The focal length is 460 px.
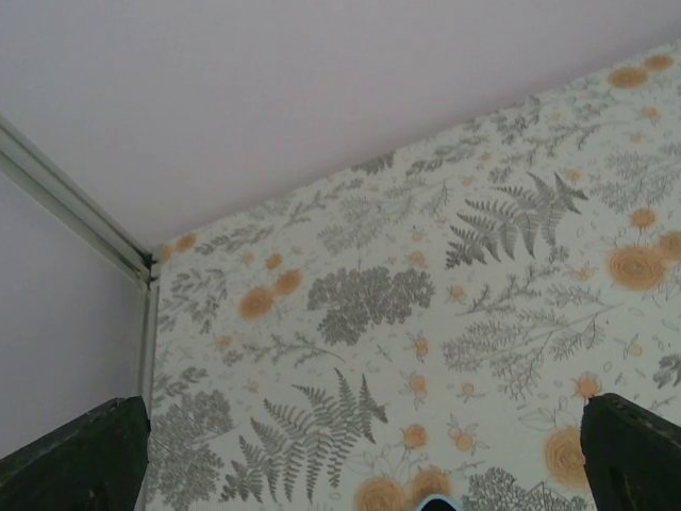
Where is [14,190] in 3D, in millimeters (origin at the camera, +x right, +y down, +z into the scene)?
(-332, -67, 474)

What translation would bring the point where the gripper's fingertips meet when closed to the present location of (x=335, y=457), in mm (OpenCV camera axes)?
(-8, 130, 279)

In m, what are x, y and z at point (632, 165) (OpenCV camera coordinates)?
(0.291, -0.089, 0.445)

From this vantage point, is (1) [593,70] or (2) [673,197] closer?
(2) [673,197]

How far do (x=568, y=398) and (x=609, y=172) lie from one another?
239 mm

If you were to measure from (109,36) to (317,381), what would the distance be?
37.1 centimetres

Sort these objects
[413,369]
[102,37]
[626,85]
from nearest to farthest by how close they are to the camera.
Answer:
[413,369]
[102,37]
[626,85]

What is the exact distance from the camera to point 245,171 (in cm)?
57.1

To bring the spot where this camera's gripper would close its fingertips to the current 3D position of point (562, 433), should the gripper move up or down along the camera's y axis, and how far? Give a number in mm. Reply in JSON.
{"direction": "down", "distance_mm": 96}

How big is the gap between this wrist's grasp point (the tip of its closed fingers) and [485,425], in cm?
29.4

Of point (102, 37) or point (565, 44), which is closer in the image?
point (102, 37)

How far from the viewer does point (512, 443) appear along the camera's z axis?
33.8 centimetres

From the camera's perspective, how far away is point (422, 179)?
0.53 metres

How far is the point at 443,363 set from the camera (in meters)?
0.39

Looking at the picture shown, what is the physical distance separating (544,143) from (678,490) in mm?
496

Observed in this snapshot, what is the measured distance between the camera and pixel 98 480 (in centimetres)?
8.0

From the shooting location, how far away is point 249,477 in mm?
387

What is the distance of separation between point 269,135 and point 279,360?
10.19 inches

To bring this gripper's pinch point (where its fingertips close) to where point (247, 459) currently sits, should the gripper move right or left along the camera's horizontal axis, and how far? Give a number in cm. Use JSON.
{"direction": "left", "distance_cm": 8.4}

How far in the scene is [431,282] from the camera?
442mm

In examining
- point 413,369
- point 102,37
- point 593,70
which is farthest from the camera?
point 593,70

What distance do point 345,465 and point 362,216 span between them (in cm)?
26.3

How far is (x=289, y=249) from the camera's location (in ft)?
1.73

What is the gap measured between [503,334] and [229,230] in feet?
1.16

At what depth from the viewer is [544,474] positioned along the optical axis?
0.32m

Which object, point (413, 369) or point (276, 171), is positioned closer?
point (413, 369)

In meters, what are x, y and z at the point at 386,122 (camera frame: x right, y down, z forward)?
(0.057, -0.160, 0.556)
